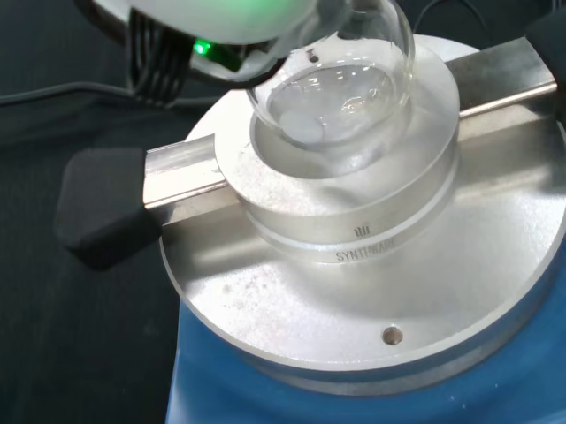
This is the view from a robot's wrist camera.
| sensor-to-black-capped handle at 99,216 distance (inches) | 6.9 |
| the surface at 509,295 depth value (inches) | 6.0 |
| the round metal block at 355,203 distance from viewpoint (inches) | 5.9 |
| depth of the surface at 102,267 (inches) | 7.1 |
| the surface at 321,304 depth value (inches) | 6.5 |
